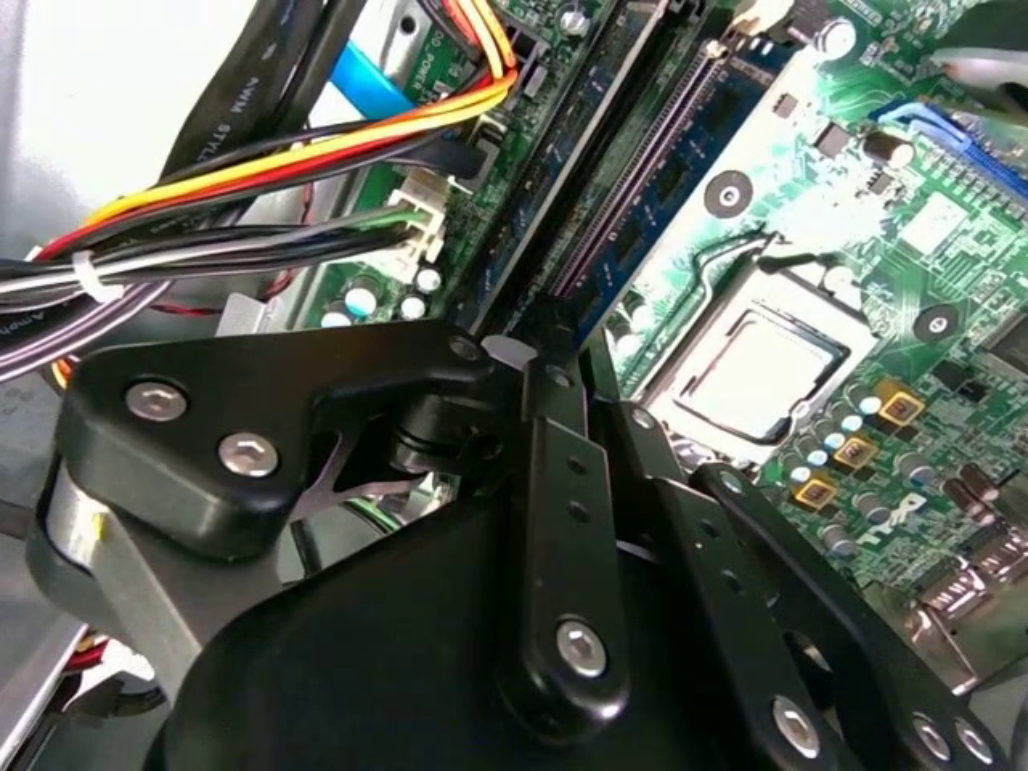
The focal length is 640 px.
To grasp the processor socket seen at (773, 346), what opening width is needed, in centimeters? Around 5.4 cm, I'd say.
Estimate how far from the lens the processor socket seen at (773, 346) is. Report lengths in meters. That's 0.173 m.
